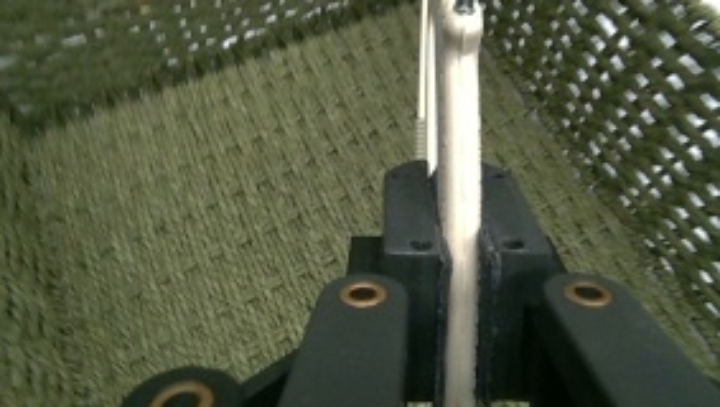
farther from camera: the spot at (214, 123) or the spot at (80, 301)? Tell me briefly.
That would be the spot at (214, 123).
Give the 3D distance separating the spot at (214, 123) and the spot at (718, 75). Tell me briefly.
Straight line: 22.5 centimetres.
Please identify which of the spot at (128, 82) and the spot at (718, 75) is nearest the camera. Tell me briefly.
the spot at (718, 75)
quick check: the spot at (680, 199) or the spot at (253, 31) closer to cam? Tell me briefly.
The spot at (680, 199).
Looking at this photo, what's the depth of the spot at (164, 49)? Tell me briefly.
Around 29.0 centimetres.
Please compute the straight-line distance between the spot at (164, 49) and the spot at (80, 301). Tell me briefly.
Roughly 13.1 centimetres in a straight line.
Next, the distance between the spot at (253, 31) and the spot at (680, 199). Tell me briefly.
About 23.1 centimetres.
